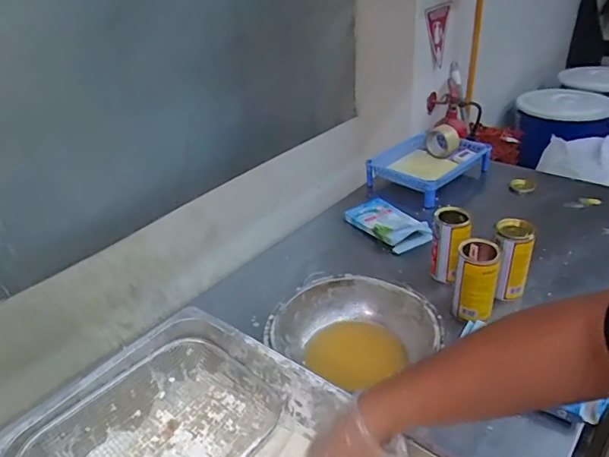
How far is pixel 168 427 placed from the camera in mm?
659

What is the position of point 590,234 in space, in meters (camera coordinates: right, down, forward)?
(0.617, 0.014, 1.008)

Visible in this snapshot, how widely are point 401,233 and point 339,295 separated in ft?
1.02

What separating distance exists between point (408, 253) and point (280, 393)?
1.631 ft

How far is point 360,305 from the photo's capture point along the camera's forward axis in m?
0.81

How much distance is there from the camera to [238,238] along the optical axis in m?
1.38

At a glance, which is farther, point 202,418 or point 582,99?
point 582,99

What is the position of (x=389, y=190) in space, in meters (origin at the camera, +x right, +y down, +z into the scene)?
(0.245, -0.110, 1.342)

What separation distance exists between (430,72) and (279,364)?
1.21 metres

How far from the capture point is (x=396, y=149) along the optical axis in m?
1.39

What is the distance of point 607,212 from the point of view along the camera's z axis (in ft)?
3.46

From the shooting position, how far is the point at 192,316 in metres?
0.72

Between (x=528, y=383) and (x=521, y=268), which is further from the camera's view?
(x=521, y=268)

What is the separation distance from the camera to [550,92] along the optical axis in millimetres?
2428

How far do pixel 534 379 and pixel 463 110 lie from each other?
1393 mm

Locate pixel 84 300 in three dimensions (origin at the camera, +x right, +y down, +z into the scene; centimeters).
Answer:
(-50.3, 16.4, 106.9)

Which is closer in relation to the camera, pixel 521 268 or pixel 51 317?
pixel 521 268

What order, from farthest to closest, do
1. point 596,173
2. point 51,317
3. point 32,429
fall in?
point 596,173 > point 51,317 > point 32,429

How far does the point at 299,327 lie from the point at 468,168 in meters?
0.72

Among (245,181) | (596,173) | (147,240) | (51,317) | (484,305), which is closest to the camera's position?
(484,305)

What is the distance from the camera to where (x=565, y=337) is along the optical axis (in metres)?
0.38

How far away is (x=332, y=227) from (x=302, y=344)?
0.43m

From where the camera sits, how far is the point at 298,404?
0.63m
